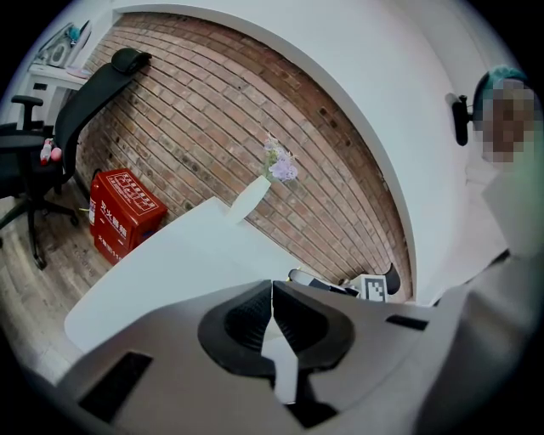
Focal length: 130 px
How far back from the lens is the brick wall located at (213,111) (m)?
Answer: 0.447 metres.
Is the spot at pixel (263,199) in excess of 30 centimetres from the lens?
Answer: Yep.
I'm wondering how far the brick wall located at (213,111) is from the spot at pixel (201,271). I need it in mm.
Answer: 631 millimetres.
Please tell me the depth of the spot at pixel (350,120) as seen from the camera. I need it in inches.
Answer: 18.2 inches.
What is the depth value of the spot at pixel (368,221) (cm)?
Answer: 71.8 centimetres.
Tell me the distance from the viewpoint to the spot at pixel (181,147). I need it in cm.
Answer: 48.2 centimetres.
